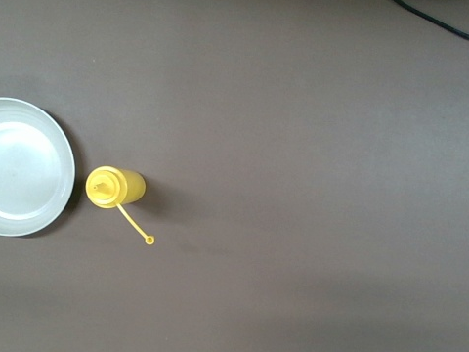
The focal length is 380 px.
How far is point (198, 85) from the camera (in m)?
0.55
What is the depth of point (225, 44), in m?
0.54
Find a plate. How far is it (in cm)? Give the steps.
Location: (7, 166)
Edges: (7, 98), (7, 235)
Size in the image = 235 - 98 = 137 px
Real size ≈ 19.8 cm
Depth = focal length * real size / size in the image = 380 * 19.8 / 137 = 54.9 cm
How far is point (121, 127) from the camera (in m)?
0.56
